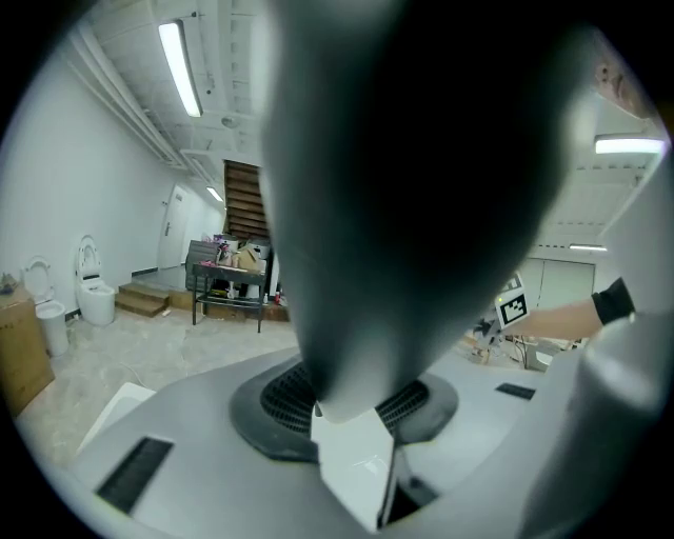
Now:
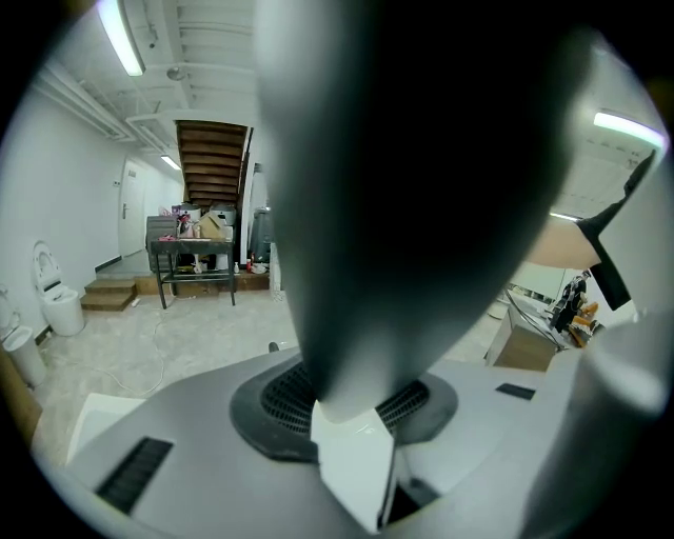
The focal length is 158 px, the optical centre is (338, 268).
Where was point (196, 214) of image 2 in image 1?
[234, 245]
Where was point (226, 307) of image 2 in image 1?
[252, 334]
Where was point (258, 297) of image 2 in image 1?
[282, 328]
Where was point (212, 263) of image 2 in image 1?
[243, 291]
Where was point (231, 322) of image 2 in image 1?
[254, 348]
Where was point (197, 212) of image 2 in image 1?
[235, 243]
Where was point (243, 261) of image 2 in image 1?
[272, 293]
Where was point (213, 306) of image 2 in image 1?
[239, 331]
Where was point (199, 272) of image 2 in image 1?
[231, 297]
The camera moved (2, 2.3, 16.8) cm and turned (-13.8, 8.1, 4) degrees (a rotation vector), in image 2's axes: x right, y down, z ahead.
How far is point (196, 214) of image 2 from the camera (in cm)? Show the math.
In image 1: (234, 245)
Lens distortion: too large to triangulate
Estimated depth ≈ 225.6 cm
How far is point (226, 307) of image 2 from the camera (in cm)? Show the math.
In image 1: (252, 334)
Lens distortion: too large to triangulate
Estimated depth ≈ 178.8 cm
